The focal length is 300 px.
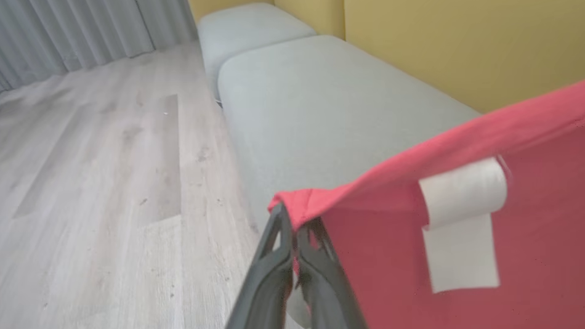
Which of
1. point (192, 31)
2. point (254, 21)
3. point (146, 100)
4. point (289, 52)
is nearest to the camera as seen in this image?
point (289, 52)

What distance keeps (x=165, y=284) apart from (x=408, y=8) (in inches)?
43.90

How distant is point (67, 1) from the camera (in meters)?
2.74

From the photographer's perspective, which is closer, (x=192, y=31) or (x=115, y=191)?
(x=115, y=191)

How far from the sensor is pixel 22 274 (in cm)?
97.1

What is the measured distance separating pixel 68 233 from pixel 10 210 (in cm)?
43.8

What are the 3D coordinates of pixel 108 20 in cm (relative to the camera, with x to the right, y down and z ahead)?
(-175.2, -137.9, 291.7)

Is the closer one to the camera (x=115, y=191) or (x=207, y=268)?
(x=207, y=268)

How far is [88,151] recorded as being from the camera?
1.60 metres

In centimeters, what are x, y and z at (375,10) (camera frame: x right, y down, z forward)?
(30.4, -56.1, 112.5)

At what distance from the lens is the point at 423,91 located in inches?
31.73

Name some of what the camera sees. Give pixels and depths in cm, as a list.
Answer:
- long cushion (330, 111): 77.7 cm
- short cushion (250, 26): 164.4 cm

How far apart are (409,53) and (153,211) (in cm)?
106.1

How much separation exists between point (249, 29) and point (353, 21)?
58.1 centimetres

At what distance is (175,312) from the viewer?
789 millimetres

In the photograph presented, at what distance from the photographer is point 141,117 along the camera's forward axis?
6.072 ft

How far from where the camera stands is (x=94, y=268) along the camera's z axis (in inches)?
37.46

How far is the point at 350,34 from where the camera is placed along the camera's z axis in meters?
1.36
